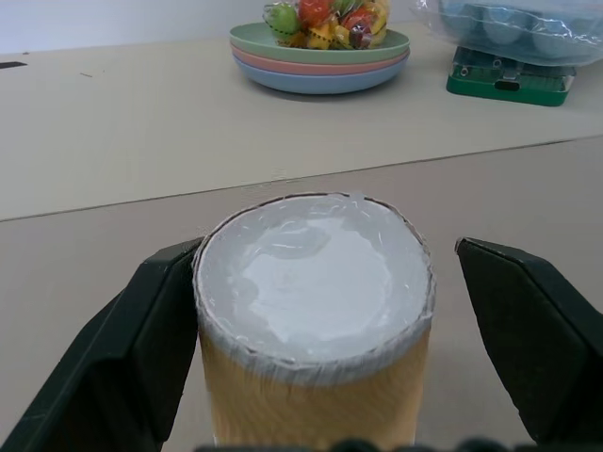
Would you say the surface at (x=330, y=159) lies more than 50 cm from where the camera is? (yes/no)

No

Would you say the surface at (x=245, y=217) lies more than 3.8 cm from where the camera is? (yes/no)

Yes

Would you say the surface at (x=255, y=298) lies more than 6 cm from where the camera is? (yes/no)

Yes

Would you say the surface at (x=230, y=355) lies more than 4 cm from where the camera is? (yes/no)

Yes

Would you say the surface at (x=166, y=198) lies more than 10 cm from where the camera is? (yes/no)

Yes

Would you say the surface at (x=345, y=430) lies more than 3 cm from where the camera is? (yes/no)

Yes

